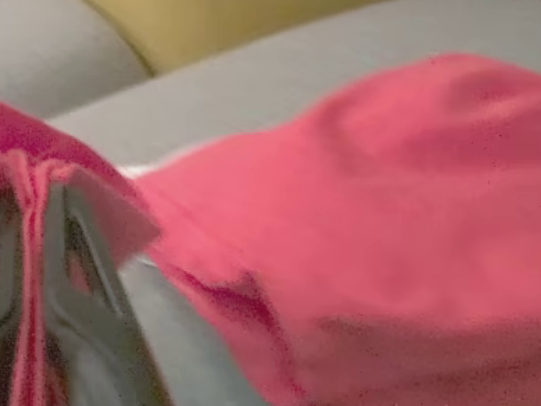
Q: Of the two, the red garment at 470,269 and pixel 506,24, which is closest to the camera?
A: That's the red garment at 470,269.
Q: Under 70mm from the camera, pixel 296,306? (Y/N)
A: N.
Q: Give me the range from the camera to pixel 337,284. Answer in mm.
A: 168mm.
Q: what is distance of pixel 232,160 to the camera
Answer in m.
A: That's 0.228m.
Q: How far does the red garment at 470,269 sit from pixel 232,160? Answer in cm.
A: Straight line: 7.6cm.
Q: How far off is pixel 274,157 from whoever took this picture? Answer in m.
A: Pixel 274,157 sits about 0.223m away.
